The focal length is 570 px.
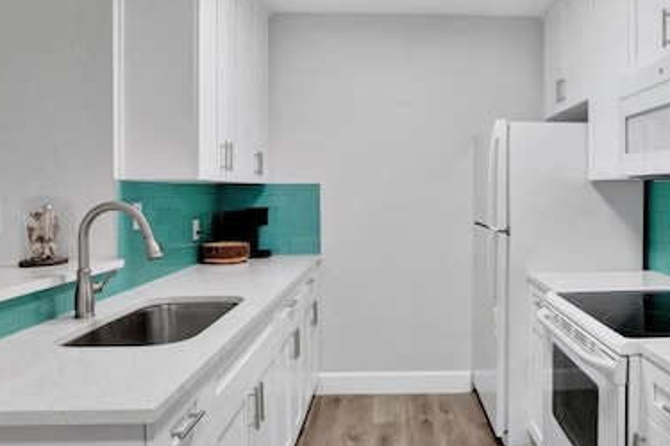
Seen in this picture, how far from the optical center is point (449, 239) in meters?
3.58

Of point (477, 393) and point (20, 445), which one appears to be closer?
point (20, 445)

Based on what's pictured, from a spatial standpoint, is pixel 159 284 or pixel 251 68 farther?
pixel 251 68

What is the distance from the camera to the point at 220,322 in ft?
6.02

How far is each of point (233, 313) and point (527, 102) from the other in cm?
245

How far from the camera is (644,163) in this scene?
1.89 m

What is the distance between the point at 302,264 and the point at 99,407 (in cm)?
204

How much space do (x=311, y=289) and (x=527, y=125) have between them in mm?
1518

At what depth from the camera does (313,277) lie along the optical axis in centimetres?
340

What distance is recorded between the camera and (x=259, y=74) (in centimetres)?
340

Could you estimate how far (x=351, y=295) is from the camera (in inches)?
144

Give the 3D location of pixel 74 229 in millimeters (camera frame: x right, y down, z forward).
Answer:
(-957, 20, 2296)

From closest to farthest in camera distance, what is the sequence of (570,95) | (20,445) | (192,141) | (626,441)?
(20,445) < (626,441) < (192,141) < (570,95)

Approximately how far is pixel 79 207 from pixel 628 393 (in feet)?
6.51

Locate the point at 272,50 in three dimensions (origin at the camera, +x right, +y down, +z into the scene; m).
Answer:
(-0.38, -1.09, 3.67)

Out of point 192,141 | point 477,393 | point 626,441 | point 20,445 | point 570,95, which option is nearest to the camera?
point 20,445

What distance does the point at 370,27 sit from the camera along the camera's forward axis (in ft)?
11.8

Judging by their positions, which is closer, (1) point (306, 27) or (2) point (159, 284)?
(2) point (159, 284)

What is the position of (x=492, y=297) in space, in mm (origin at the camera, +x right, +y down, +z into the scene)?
(795, 372, 2820)

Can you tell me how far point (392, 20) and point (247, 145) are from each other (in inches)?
49.8

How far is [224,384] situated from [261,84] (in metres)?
2.20

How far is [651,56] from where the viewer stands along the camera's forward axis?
6.33 feet

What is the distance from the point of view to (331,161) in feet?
12.0
